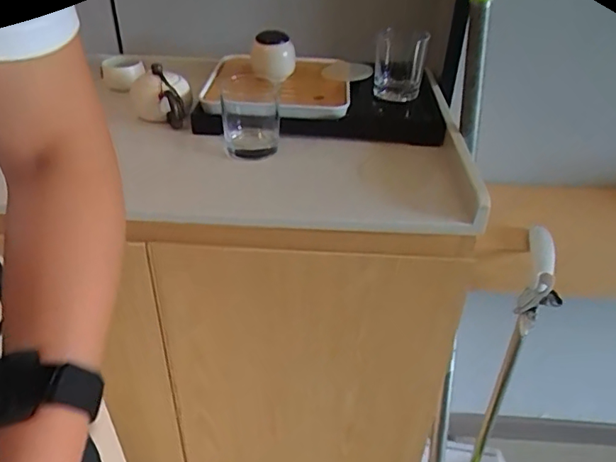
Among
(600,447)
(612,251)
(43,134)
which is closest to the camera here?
(43,134)

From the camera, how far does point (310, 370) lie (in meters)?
0.711

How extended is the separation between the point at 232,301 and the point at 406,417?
28.5cm

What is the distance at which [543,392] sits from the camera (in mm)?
1674

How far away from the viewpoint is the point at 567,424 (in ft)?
4.357

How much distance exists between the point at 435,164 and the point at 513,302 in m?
0.246

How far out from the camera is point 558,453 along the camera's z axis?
51.16 inches

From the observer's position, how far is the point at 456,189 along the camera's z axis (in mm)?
578

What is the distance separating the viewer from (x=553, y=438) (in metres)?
1.330

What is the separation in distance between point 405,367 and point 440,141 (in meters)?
0.295

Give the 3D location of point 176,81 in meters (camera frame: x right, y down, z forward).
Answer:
(-0.183, -0.208, 0.731)

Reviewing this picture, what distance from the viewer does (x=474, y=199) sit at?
548mm

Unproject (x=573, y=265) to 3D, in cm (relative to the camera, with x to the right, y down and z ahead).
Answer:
(55.1, 7.1, 108.9)

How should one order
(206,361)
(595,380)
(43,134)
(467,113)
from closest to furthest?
(43,134)
(467,113)
(206,361)
(595,380)

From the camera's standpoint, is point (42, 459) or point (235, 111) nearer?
point (42, 459)

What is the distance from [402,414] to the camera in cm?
71.3

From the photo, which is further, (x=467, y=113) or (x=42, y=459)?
(x=467, y=113)

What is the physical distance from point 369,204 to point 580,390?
4.241 ft

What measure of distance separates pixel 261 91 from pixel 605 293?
86.7cm

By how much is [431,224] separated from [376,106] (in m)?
0.282

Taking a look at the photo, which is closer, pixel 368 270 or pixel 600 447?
pixel 368 270

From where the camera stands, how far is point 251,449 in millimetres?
802

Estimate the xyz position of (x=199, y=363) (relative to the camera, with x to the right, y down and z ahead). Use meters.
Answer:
(-0.148, 0.182, 0.717)
